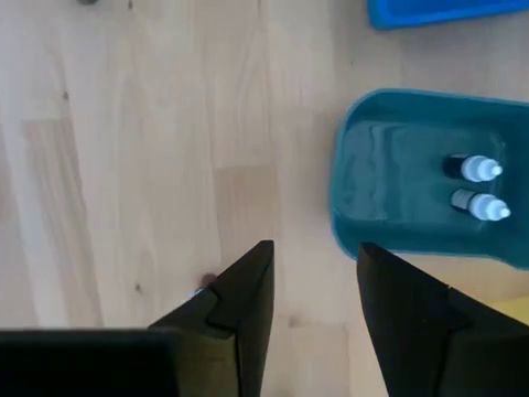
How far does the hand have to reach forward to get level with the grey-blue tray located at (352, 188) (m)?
0.158 m
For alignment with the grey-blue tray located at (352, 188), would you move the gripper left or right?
Right
